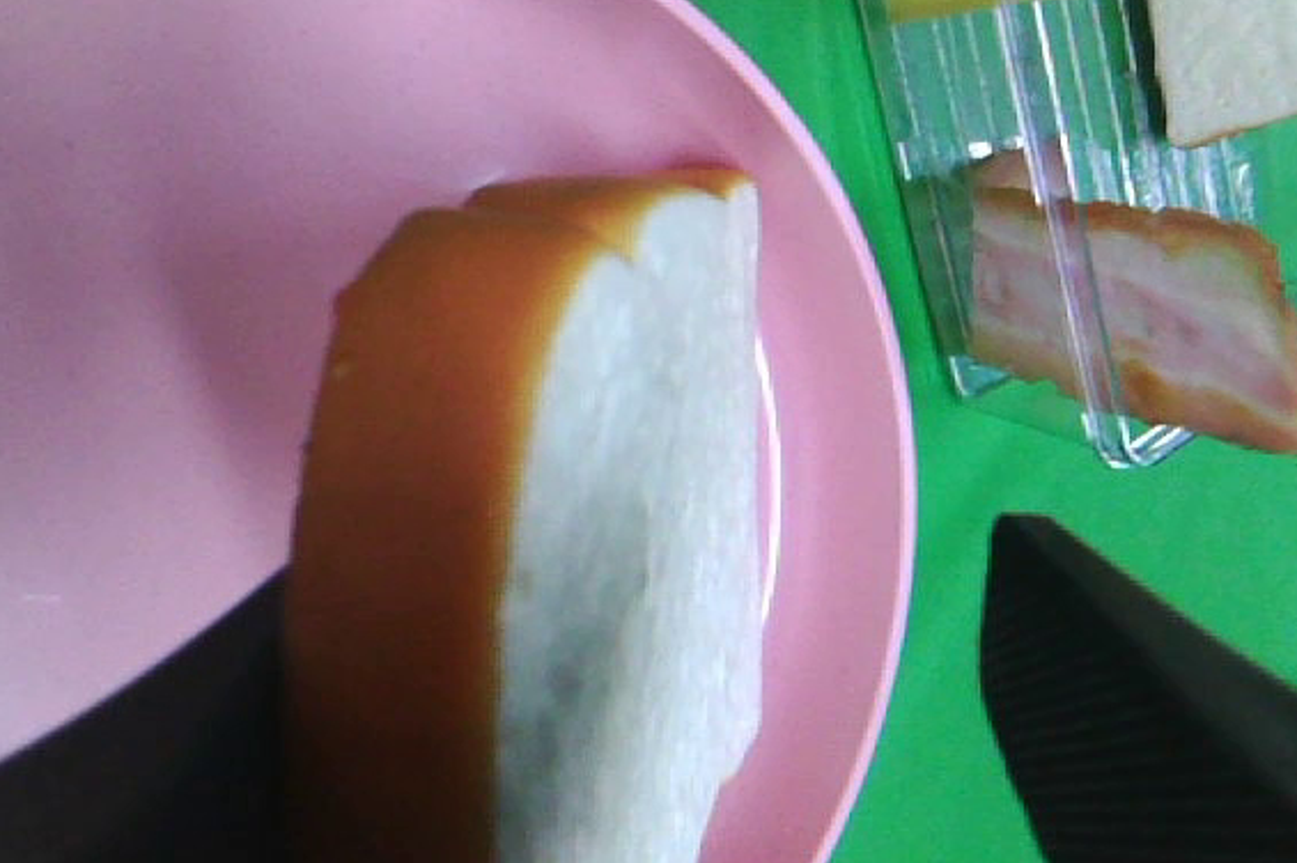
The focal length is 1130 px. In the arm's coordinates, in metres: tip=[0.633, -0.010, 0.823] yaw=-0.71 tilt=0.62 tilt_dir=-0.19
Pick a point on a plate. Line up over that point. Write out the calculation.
Plate: pixel (237, 53)
Where the gripper would land: (410, 457)
Offset right in the picture: about -0.029 m
Offset up in the picture: about 0.064 m
Picture right, in the arm's axes = (cos(yaw), sin(yaw)) = (cos(-0.71), sin(-0.71)) = (0.758, -0.652)
Picture up, in the arm's axes = (-sin(yaw), cos(yaw)) = (0.652, 0.758)
Move = offset right * picture right + offset up * picture up = -0.029 * (0.758, -0.652) + 0.064 * (0.652, 0.758) = (0.020, 0.067) m
New position = tip + move = (0.633, -0.010) + (0.020, 0.067) = (0.653, 0.057) m
Length of the move = sqrt(0.020^2 + 0.067^2) = 0.070 m
Lined up to begin with (within 0.02 m)? 0.070 >= 0.02, so no
